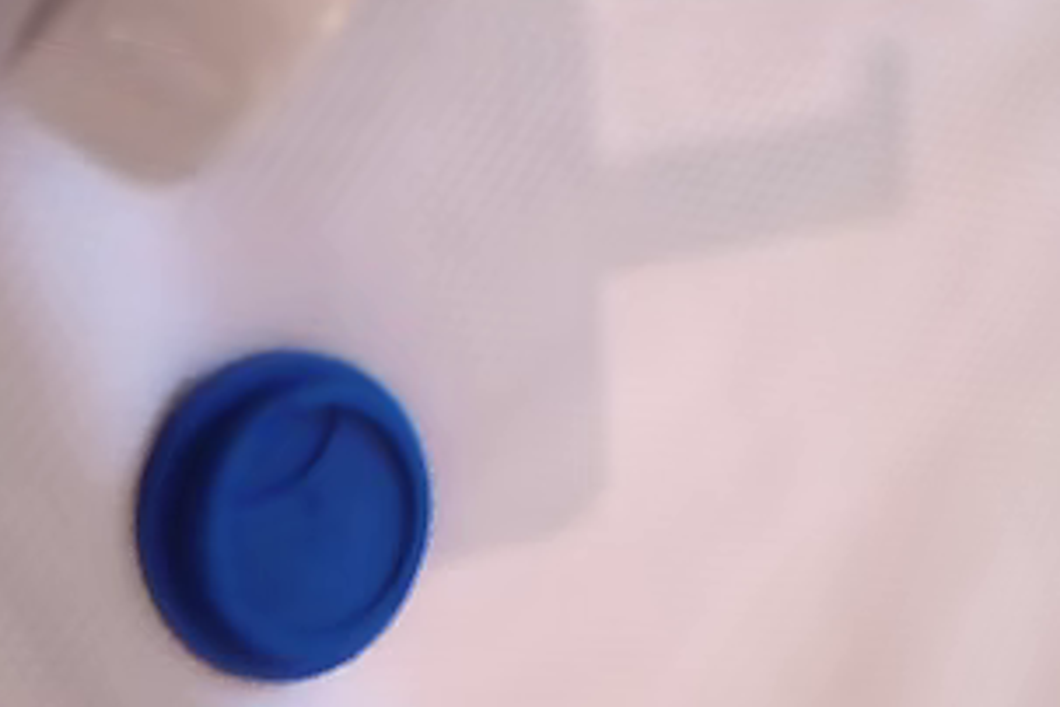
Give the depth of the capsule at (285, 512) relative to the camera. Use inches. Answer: The z-distance from the camera to the capsule at (285, 512) is 8.3 inches.
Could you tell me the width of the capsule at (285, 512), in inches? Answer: For the capsule at (285, 512), the width is 1.6 inches.
